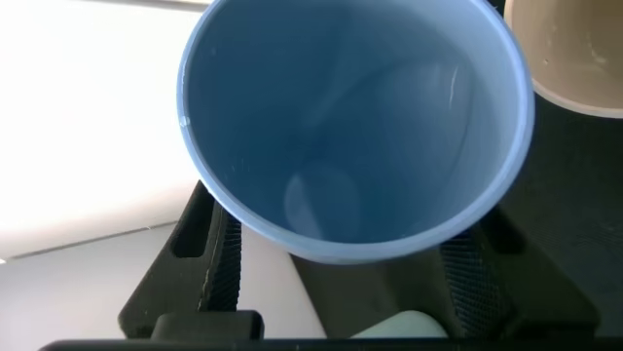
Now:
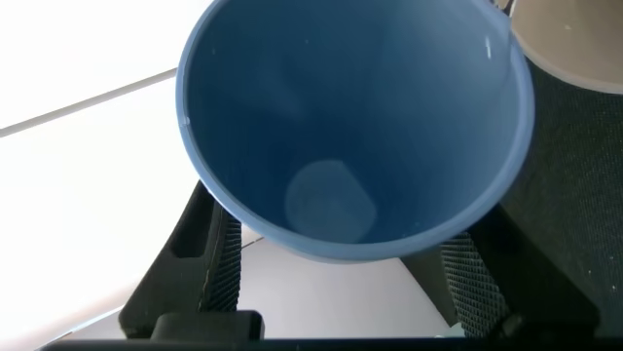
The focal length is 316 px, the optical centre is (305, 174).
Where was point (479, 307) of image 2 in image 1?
on the gripper
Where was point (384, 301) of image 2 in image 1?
[274, 315]
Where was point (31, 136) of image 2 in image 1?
out of view
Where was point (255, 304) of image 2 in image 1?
hidden
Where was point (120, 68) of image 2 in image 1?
out of view
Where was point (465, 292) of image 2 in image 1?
on the gripper
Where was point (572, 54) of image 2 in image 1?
[551, 82]
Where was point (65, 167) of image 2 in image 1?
out of view
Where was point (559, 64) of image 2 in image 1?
[544, 84]
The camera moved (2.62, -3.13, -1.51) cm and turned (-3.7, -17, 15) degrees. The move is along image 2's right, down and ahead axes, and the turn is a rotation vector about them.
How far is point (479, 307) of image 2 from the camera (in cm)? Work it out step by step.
Match in image 1: it moves with the camera, so can't triangulate
Depth ≈ 8.1 cm
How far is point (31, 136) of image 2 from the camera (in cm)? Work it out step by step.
Match in image 1: out of view, so can't triangulate
Depth ≈ 45.2 cm
